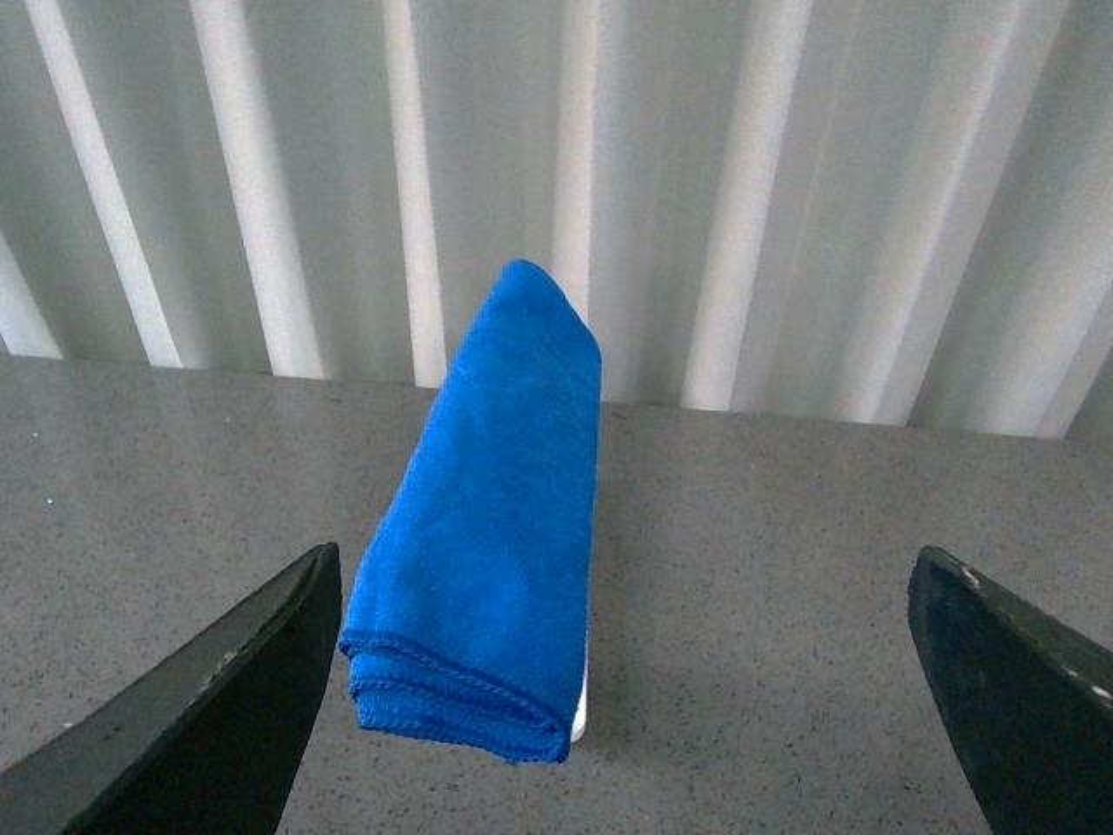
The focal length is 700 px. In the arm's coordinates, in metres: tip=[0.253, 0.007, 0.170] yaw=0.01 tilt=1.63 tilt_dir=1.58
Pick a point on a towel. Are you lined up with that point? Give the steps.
Towel: pixel (486, 524)
Where the gripper would land if lowered straight down: below the image
Gap right in the image: about -0.037 m
Gap up in the image: about 0.178 m
Image right, in the arm's axes = (cos(yaw), sin(yaw)) = (cos(0.01), sin(0.01)) = (1.000, 0.010)
Image up, in the arm's axes = (-sin(yaw), cos(yaw)) = (-0.010, 1.000)
Move = gap right * image right + gap up * image up = -0.037 * (1.000, 0.010) + 0.178 * (-0.010, 1.000) = (-0.039, 0.178) m
Target = tip + move = (0.253, 0.007) + (-0.039, 0.178) = (0.214, 0.185) m
Distance to move = sqrt((-0.039)^2 + 0.178^2) = 0.182 m
Lined up (within 0.02 m)? 0.182 >= 0.02, so no
